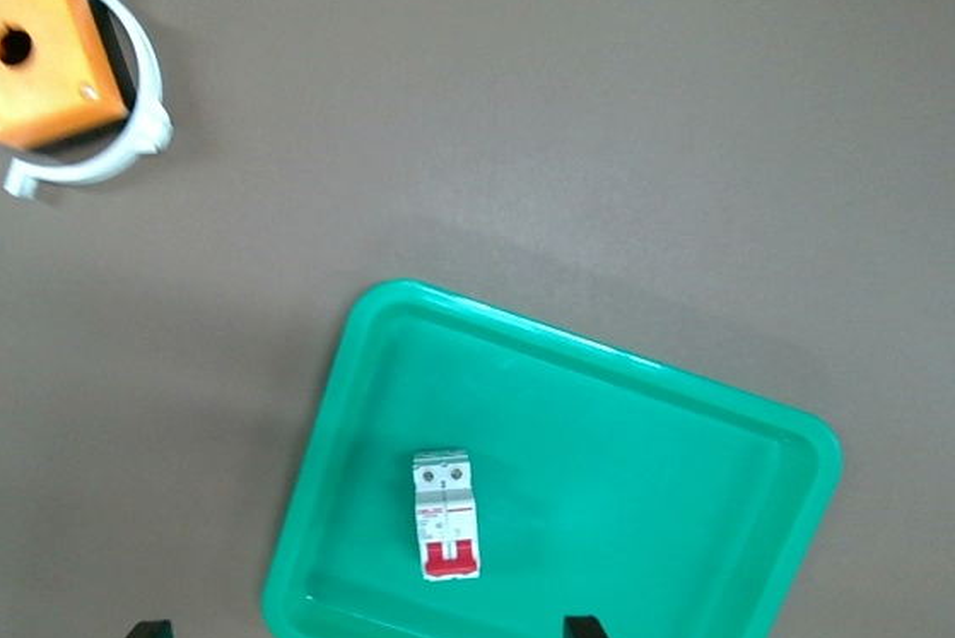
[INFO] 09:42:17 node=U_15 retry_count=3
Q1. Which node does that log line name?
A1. The log line names node U_15.

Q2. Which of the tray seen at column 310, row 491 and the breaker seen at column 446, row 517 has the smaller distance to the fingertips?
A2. breaker

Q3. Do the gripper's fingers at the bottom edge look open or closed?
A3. They look open.

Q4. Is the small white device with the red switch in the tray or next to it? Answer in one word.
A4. In

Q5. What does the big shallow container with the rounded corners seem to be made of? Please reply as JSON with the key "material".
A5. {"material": "plastic"}

